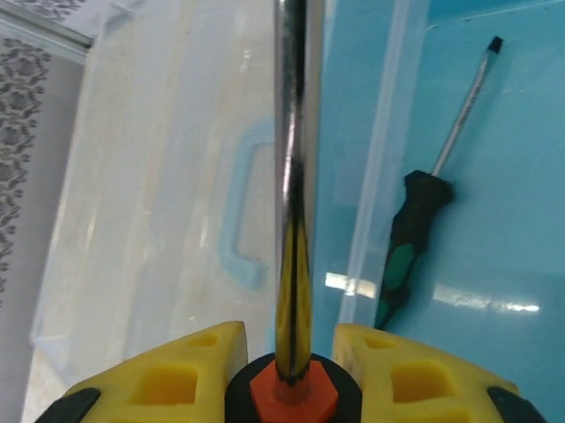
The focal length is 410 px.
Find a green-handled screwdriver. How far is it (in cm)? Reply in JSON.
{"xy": [408, 241], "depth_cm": 20.6}
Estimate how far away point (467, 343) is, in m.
0.201
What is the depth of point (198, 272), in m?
0.361
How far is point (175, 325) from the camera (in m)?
0.371
